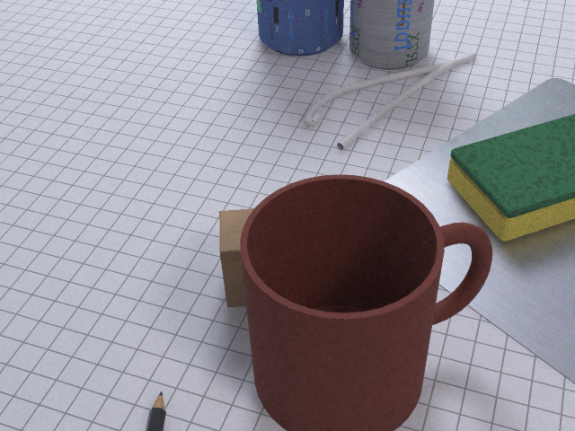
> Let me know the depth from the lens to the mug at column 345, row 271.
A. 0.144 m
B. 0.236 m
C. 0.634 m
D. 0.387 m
D.
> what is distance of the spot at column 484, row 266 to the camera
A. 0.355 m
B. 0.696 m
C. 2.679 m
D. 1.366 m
A.
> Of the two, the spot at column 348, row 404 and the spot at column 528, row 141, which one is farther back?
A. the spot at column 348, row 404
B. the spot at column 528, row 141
B.
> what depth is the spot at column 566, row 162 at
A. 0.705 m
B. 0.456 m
B.
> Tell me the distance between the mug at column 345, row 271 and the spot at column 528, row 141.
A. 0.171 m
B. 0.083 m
A.
